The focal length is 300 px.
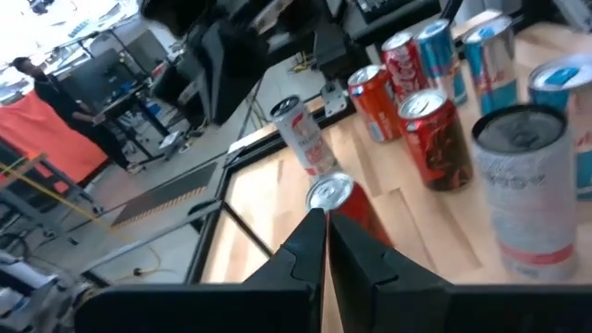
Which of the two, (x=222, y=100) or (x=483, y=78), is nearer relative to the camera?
(x=222, y=100)

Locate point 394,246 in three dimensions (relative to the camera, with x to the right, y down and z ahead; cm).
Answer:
(11.7, 9.4, 36.5)

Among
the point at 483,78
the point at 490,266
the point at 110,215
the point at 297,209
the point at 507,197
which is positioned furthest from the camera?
the point at 110,215

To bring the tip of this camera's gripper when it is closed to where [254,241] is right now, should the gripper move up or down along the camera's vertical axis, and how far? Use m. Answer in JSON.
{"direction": "down", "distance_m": 0.056}

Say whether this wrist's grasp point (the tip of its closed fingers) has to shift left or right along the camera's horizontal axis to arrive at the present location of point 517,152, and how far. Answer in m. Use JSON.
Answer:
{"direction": "right", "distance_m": 0.131}

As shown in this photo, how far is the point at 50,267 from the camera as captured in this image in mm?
3021

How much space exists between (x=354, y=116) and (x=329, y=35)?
0.576ft

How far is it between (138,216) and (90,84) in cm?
188.8

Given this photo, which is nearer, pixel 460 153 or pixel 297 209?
pixel 460 153

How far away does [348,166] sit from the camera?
1.769 ft

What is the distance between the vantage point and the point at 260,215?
0.56m

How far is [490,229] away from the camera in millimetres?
318

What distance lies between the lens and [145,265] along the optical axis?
7.968 feet

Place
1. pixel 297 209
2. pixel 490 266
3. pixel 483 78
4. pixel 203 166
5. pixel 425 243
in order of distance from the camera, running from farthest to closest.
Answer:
1. pixel 203 166
2. pixel 297 209
3. pixel 483 78
4. pixel 425 243
5. pixel 490 266

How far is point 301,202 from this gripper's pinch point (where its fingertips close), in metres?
0.42

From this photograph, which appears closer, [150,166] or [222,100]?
[222,100]

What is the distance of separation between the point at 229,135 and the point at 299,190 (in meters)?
3.34

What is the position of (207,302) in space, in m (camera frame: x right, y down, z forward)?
(-0.011, 0.015, 0.035)

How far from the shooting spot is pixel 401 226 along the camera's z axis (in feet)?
1.25

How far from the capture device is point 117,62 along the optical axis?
12.694 ft

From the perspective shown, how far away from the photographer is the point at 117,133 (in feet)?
14.44

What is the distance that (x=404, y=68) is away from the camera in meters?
0.52

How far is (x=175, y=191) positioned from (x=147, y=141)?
2.13m

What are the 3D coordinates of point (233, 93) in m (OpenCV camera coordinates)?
(-0.054, -0.062, 0.248)

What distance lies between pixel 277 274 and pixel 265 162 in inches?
26.12

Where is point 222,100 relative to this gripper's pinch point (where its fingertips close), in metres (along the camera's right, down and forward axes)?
(-0.071, -0.074, 0.130)

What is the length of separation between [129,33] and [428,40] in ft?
18.24
